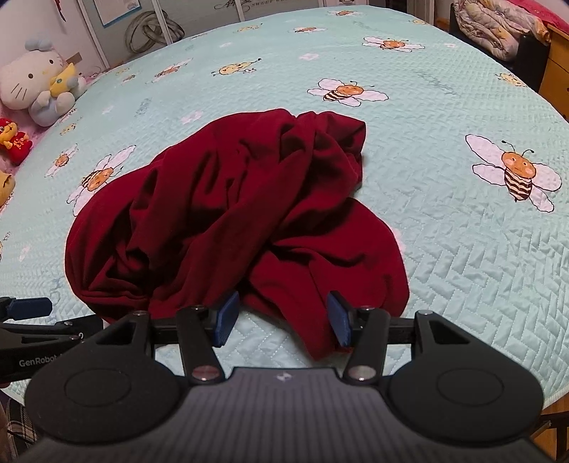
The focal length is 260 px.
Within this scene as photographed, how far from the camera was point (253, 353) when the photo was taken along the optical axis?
8.70 inches

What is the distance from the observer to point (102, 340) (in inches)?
2.60

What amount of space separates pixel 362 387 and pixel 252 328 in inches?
7.73

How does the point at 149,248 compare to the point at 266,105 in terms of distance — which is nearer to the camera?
the point at 149,248

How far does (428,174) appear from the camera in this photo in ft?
0.994

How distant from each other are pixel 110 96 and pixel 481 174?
1.226 meters

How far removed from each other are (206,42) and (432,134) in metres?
1.077

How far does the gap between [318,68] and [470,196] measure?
466 millimetres

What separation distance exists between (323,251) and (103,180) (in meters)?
0.479

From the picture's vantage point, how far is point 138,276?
0.230m

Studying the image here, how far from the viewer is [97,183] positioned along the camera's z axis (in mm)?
447

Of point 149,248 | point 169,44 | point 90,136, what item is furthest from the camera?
point 169,44

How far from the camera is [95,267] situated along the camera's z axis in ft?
0.674

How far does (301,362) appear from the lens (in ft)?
0.683

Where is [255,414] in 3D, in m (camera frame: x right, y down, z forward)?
(-0.006, 0.038, 0.046)

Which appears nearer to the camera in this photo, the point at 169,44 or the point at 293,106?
the point at 293,106

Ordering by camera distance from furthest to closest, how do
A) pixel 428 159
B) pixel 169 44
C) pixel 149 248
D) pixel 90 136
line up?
pixel 169 44
pixel 90 136
pixel 428 159
pixel 149 248

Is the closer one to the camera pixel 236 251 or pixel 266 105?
pixel 236 251

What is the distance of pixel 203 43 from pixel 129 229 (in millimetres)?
1133

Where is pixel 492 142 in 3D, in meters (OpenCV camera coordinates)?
(0.343, -0.149, 0.319)

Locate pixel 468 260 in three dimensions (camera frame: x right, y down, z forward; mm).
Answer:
(190, 29, 227)

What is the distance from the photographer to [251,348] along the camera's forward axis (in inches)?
8.84

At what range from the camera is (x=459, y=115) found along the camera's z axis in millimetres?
368
